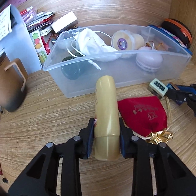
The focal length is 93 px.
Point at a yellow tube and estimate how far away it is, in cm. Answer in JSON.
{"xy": [106, 114], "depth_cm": 9.6}
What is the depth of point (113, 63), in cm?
10.9
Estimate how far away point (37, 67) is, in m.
0.198
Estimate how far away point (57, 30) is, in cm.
18.1
